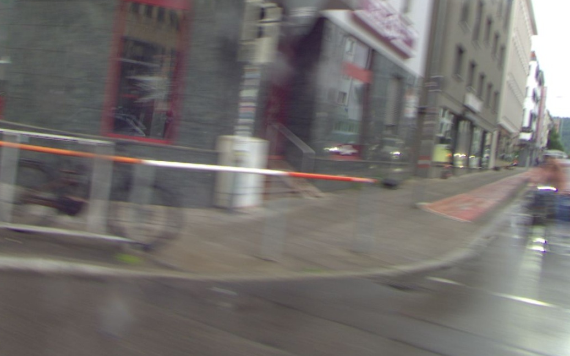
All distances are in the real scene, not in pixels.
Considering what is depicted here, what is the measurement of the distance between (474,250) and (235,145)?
4.08 m

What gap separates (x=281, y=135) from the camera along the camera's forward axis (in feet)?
39.2

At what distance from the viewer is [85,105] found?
746 cm

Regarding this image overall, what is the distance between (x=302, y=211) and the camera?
9165mm

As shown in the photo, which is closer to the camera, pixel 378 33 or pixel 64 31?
pixel 64 31

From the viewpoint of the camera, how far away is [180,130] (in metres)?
7.91

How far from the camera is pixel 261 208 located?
8.73 metres

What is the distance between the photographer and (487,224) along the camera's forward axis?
40.2ft

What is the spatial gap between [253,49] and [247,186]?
209cm

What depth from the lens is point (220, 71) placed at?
817 centimetres

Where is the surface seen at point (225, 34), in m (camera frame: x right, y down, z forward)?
(-0.90, -2.09, 8.05)

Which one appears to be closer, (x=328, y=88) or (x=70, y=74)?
(x=70, y=74)

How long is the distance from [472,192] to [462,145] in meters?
9.45

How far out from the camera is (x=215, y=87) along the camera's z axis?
8048 millimetres

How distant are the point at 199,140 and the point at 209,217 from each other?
124cm

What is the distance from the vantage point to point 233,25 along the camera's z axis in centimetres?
828

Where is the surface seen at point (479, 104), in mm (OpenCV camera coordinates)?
(10471, -3890, 30387)

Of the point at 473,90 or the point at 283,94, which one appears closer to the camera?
the point at 283,94

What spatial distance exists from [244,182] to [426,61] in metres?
15.6

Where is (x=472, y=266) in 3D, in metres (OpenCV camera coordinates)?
(2.49, 1.12, 7.68)

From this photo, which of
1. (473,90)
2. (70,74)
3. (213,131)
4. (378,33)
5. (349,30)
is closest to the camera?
(70,74)

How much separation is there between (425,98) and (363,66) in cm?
789

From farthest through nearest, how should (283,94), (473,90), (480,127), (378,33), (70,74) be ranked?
(480,127)
(473,90)
(378,33)
(283,94)
(70,74)
